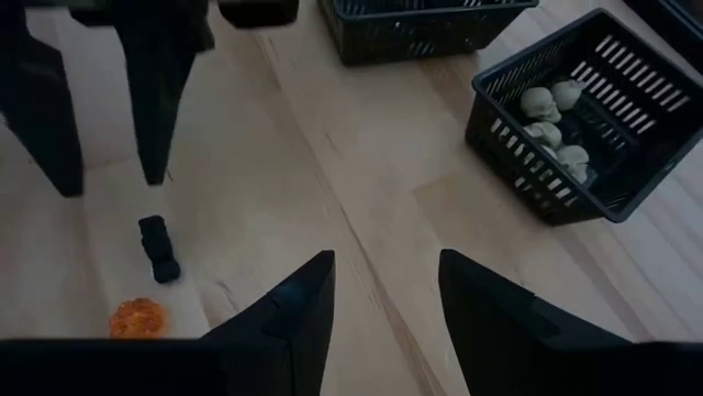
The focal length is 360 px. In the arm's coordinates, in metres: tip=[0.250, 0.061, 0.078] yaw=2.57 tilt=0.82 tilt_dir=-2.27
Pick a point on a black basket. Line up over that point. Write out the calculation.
Black basket: pixel (633, 121)
Going straight down, the gripper lands at: (350, 309)
Error right in the image ~ 0.222 m
Error up in the image ~ 0.147 m
Image right, in the arm's axes = (cos(yaw), sin(yaw)) = (cos(2.57), sin(2.57)) = (-0.841, 0.541)
Image up, in the arm's axes = (-sin(yaw), cos(yaw)) = (-0.541, -0.841)
Move = error right * image right + error up * image up = 0.222 * (-0.841, 0.541) + 0.147 * (-0.541, -0.841) = (-0.266, -0.004) m
New position = tip + move = (0.250, 0.061) + (-0.266, -0.004) = (-0.016, 0.057) m
Distance to move = sqrt((-0.266)**2 + (-0.004)**2) = 0.266 m
Lined up to begin with (within 0.02 m)? 0.266 >= 0.02, so no
